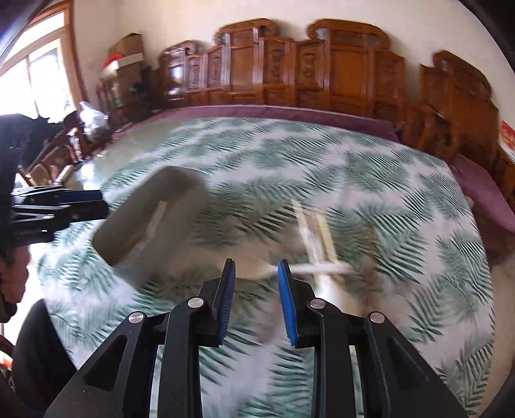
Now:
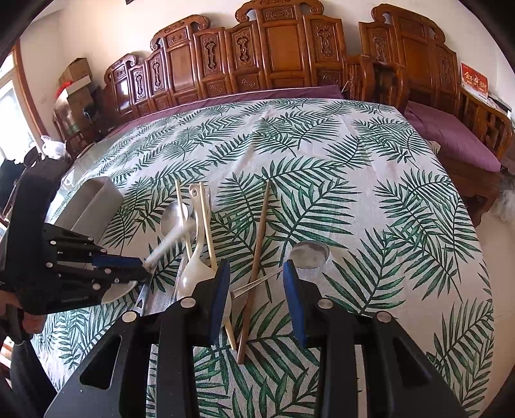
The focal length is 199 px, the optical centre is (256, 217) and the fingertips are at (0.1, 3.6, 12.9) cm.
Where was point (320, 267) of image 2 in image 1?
[406, 296]
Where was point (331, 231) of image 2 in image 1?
[411, 270]
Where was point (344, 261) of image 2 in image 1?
[419, 293]
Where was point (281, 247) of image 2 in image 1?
[382, 278]
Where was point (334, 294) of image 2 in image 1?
[413, 315]
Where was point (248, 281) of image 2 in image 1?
[366, 302]
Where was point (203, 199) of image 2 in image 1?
[326, 228]
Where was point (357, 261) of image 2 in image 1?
[425, 294]
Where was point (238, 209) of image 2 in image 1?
[348, 240]
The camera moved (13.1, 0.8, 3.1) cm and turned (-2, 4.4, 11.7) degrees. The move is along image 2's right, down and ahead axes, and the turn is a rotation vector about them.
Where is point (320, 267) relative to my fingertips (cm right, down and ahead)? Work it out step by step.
Same point in image 1: (406, 296)
Lens distortion: too large to triangulate
Depth by eye ≈ 16.9 cm
Right of the camera ≈ 5.8 cm
Down from the camera ≈ 4.6 cm
From the fingertips = (right, down, depth) − fingertips = (5.8, 4.6, 16.9) − (0.1, 3.6, 12.9) = (5.7, 1.0, 4.0) cm
Between the fingers? no
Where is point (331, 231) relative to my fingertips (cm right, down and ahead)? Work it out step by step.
Same point in image 1: (411, 270)
Lens distortion: too large to triangulate
Depth by eye ≈ 19.1 cm
Right of the camera ≈ 7.6 cm
Down from the camera ≈ 1.5 cm
From the fingertips = (right, down, depth) − fingertips = (7.6, 1.5, 19.1) − (0.1, 3.6, 12.9) = (7.5, -2.1, 6.2) cm
Between the fingers? no
